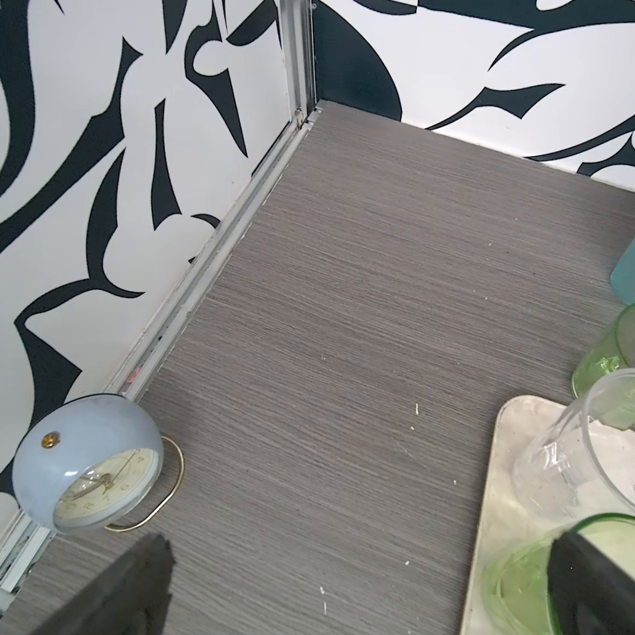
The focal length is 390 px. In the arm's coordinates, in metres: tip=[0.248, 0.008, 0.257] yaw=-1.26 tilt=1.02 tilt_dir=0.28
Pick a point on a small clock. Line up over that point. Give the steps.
Small clock: at (90, 454)
Where the gripper would land: (336, 580)
Offset right in the image ≈ -0.160 m
Offset up in the image ≈ 0.063 m
Image right, in the arm's axes = (cos(yaw), sin(yaw)) = (cos(-1.26), sin(-1.26)) = (0.306, -0.952)
Image up, in the arm's axes = (-sin(yaw), cos(yaw)) = (0.952, 0.306)
Move = offset right · image right + offset up · image up = -0.160 · (0.306, -0.952) + 0.063 · (0.952, 0.306) = (0.011, 0.172) m
New position = tip + move = (0.248, 0.008) + (0.011, 0.172) = (0.259, 0.180) m
Distance to move = √(0.011² + 0.172²) = 0.172 m
Lined up already (within 0.02 m)? 0.172 ≥ 0.02, so no
